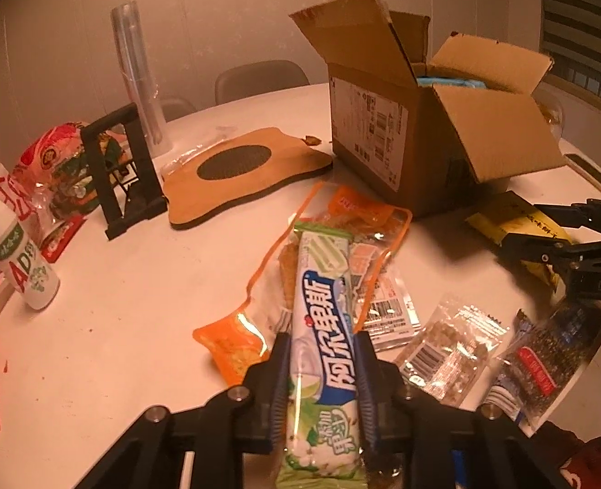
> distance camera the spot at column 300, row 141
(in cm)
about 35 centimeters
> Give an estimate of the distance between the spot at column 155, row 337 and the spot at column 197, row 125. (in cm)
about 51 centimeters
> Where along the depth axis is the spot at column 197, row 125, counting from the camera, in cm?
about 54 centimeters
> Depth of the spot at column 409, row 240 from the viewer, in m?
about 0.20 meters
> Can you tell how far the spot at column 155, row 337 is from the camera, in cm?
about 16 centimeters
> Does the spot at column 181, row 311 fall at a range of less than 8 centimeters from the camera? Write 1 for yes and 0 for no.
0
